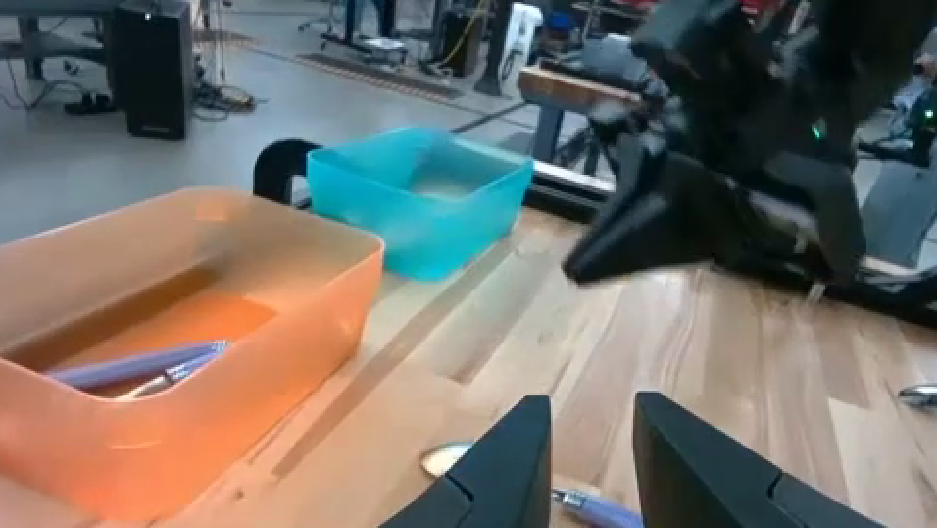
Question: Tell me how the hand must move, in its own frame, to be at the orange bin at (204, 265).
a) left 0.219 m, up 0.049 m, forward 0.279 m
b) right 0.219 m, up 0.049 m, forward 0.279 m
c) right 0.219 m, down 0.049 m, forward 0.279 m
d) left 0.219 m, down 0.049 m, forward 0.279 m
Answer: d)

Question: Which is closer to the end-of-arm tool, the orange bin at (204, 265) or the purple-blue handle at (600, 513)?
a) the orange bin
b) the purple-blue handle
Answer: b)

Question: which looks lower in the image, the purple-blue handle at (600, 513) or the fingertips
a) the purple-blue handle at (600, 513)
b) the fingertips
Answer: a)

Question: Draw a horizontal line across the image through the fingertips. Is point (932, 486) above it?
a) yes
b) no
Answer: b)

